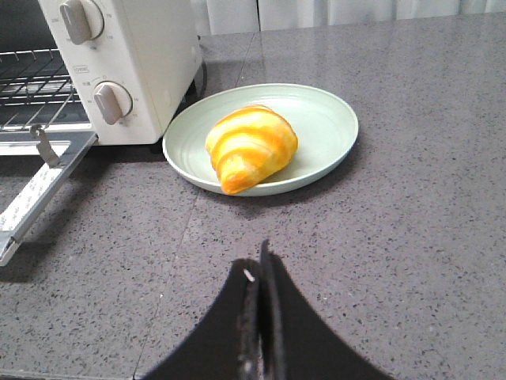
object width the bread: 76 mm.
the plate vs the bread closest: The bread.
